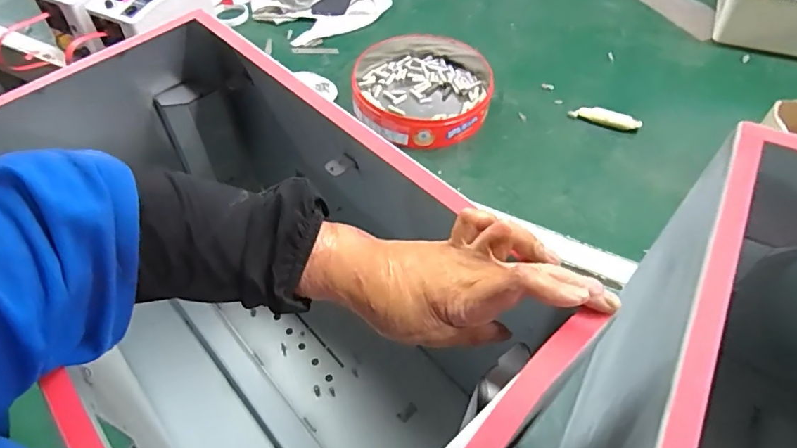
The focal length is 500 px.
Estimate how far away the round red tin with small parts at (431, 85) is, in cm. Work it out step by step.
Opposite edges: (350, 88), (494, 88)
Real size ≈ 26.4 cm
Size in the image = 494 − 350 = 144 px
Distance from the camera = focal length × real size / size in the image = 500 × 26.4 / 144 = 91.7 cm
